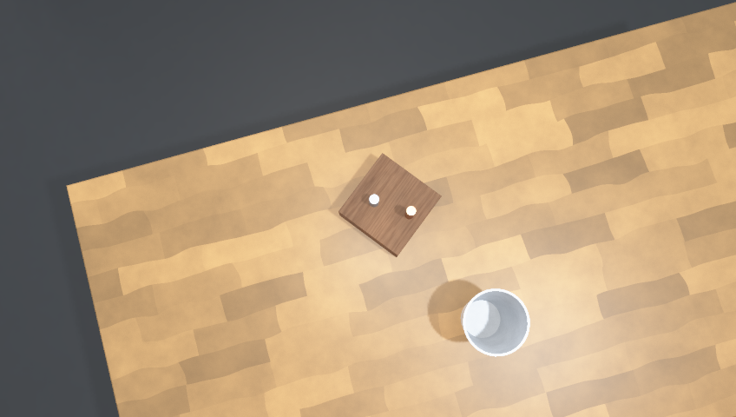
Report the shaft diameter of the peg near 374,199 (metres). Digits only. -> 0.013
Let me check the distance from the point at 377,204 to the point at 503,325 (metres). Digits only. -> 0.243
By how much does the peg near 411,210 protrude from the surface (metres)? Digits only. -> 0.044
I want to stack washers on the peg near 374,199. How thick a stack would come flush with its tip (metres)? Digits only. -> 0.032
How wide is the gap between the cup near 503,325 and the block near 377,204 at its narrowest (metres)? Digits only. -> 0.113
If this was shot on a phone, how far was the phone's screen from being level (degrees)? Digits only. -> 7
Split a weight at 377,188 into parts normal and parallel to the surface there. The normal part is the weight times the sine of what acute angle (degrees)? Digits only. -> 90
